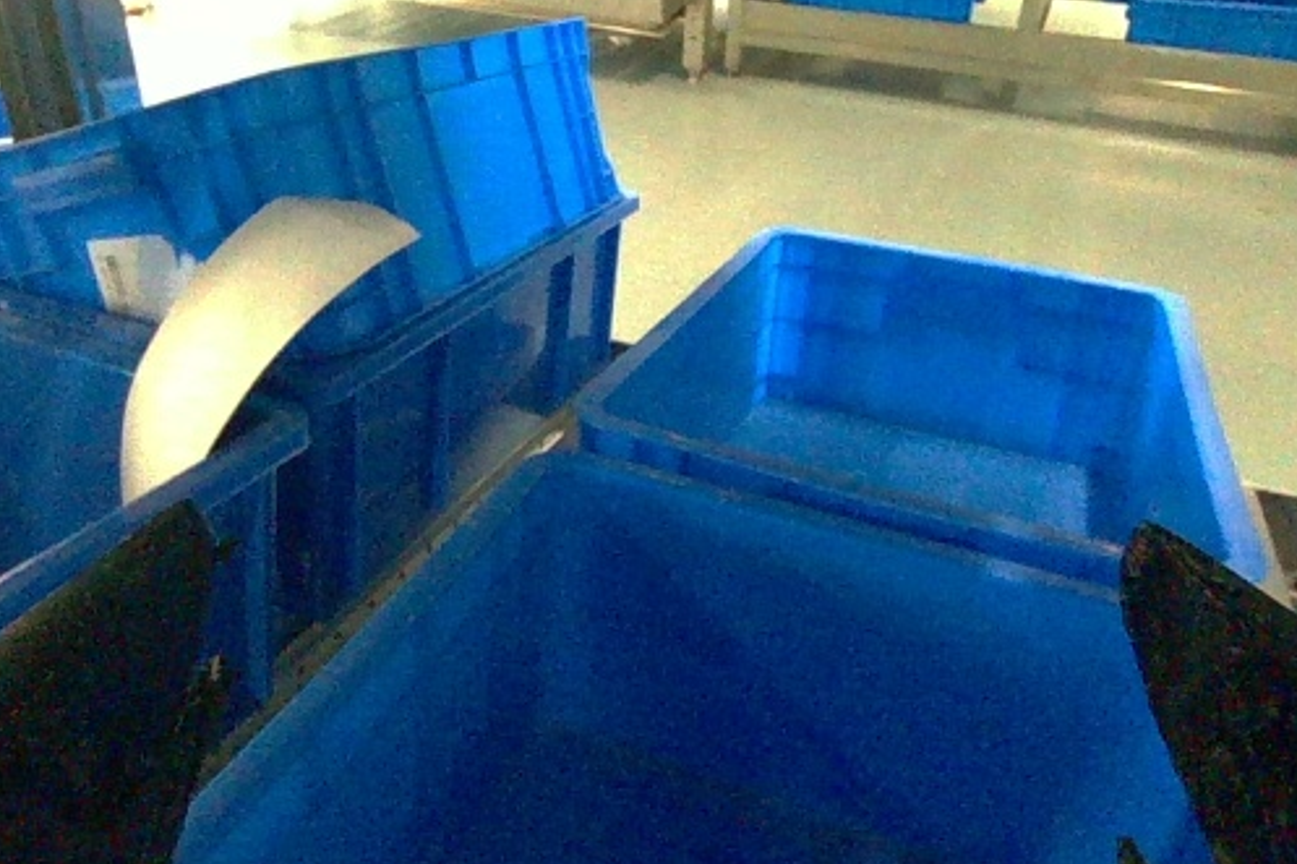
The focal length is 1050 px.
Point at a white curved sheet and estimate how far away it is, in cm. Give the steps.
Pixel: (254, 327)
Opposite edges: (120, 446), (356, 201)
Span in pixels = √((356 − 120)² + (446 − 201)²) = 340 px
Actual span ≈ 17.0 cm
Depth = focal length × actual span ÷ span in pixels = 1050 × 17.0 ÷ 340 = 52.5 cm
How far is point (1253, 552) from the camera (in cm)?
44.5
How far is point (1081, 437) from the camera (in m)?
0.812
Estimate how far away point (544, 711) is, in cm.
52.4
